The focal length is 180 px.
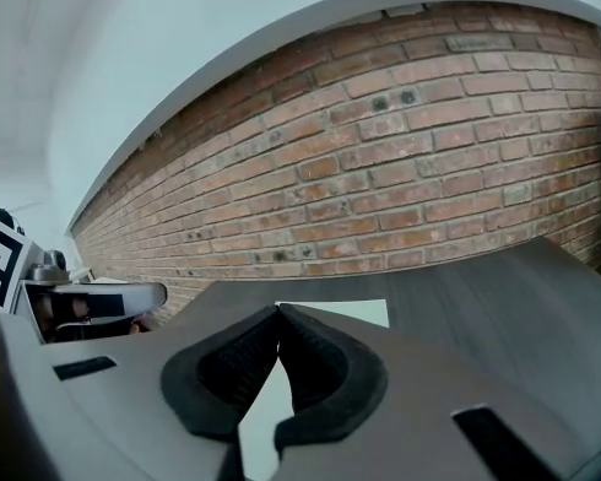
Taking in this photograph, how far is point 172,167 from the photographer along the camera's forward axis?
0.603 metres

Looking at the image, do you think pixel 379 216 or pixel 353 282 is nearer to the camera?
pixel 379 216

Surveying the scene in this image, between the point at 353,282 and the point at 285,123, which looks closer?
the point at 285,123

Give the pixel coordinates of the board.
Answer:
(351, 313)

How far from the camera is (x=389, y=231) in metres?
0.480

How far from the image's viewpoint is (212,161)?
1.782ft

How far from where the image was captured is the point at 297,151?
46.2 cm

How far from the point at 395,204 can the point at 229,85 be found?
23.47 inches

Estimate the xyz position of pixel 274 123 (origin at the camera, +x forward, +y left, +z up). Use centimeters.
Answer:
(44.4, 6.9, 32.3)

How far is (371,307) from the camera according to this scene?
35.2 cm

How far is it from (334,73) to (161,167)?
0.751 meters

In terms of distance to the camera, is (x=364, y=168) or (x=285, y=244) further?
(x=285, y=244)

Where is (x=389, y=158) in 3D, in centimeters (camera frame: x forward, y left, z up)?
(40.8, -22.3, 19.3)

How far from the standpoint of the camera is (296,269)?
0.612 metres

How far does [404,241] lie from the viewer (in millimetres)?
478

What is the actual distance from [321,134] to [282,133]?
109 millimetres

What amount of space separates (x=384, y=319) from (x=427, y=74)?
0.550m

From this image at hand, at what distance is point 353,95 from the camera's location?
14.41 inches
